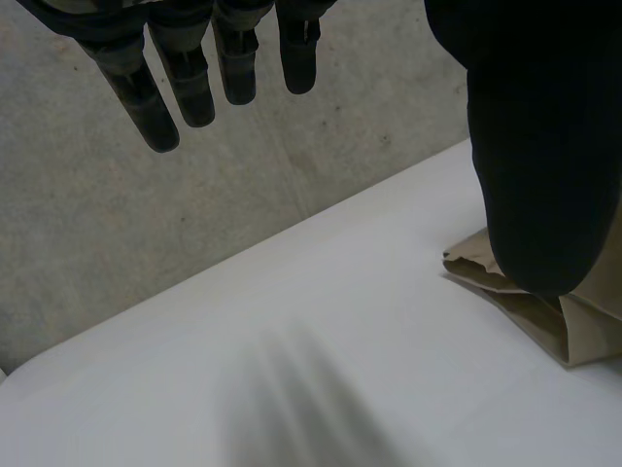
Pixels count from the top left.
(1) What distance separates the spot at (406, 203) from the camera?
Solution: ~63.0 cm.
(2) What's farther from the viewpoint: the spot at (456, 125) or the spot at (272, 26)?
Solution: The spot at (456, 125).
(3) Tell me which of the spot at (154, 377) and the spot at (92, 144) sits nearer to the lens.
Solution: The spot at (154, 377).
